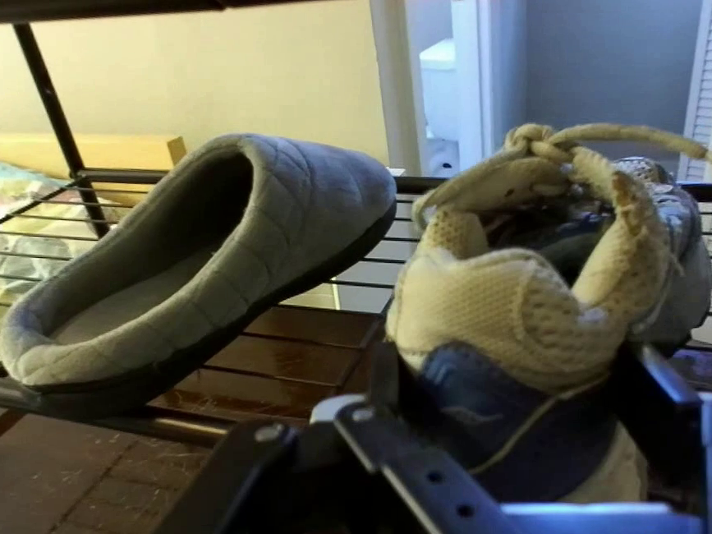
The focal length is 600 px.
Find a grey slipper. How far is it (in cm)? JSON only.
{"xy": [268, 212], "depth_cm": 28.9}
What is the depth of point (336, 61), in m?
1.206
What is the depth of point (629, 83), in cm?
229.0
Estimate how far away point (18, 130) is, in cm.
143.2
